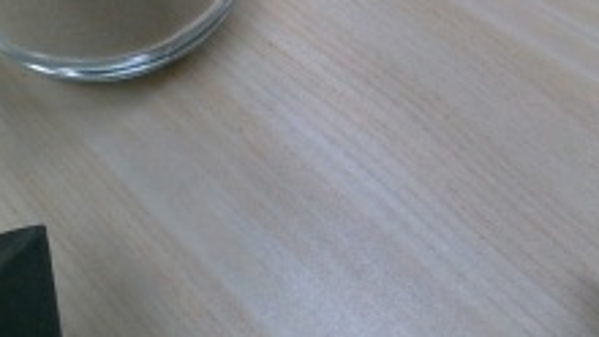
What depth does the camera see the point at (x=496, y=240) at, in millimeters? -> 108mm
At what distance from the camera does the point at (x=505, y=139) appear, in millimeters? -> 122mm
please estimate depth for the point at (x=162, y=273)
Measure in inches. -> 4in
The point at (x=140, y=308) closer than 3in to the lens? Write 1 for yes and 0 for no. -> 0
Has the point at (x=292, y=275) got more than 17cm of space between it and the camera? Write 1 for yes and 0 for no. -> 0
